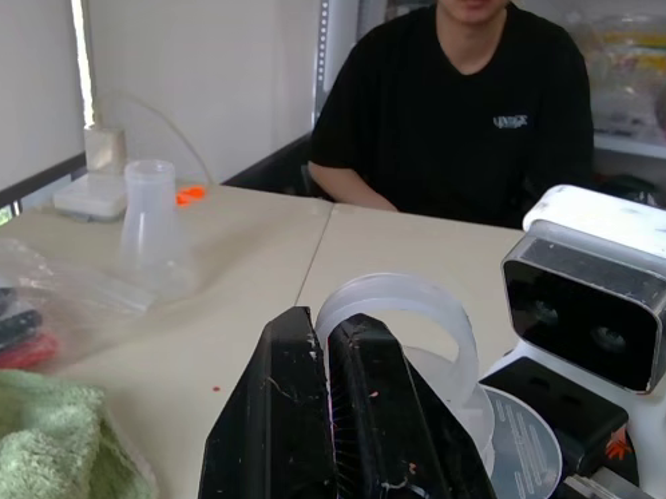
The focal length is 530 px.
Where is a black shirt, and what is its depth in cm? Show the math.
Position in the image: (456, 90)
Opposite edges: (331, 93), (591, 126)
Span in pixels = sqrt((591 - 331)^2 + (126 - 93)^2) = 262 px
True span: about 48.0 cm
Distance = focal length * true span / span in pixels = 530 * 48.0 / 262 = 97.1 cm
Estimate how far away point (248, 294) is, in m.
0.545
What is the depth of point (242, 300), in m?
0.537
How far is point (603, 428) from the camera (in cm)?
14.3
